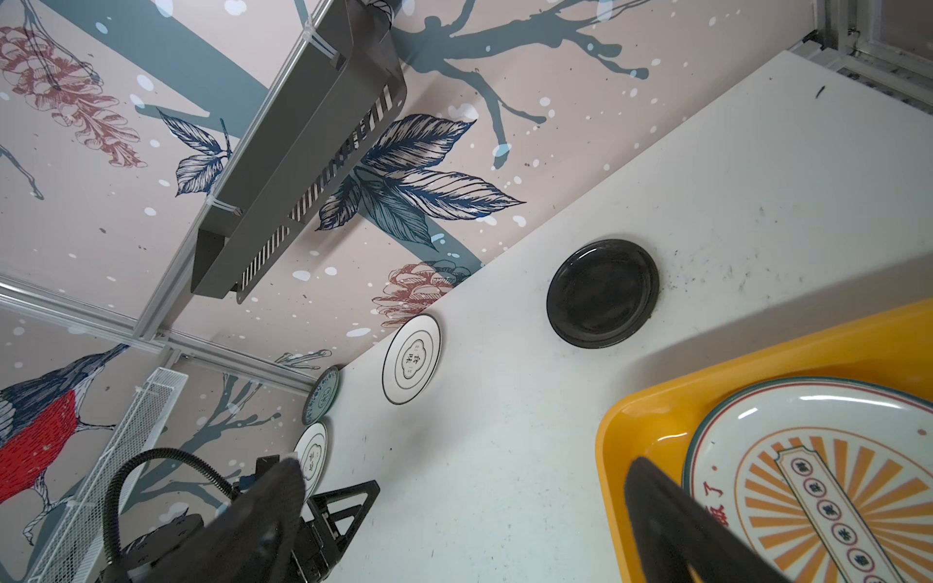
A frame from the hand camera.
Input: If the frame stays fixed, which way must the picture move to put the yellow plastic bin at [834, 355] in the centre, right or left? Return JSON.
Output: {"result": "left"}
Input: If the robot was trying to centre the white sunburst plate at [808, 466], did its aim overshoot to the left? Return JSON.
Output: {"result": "yes"}
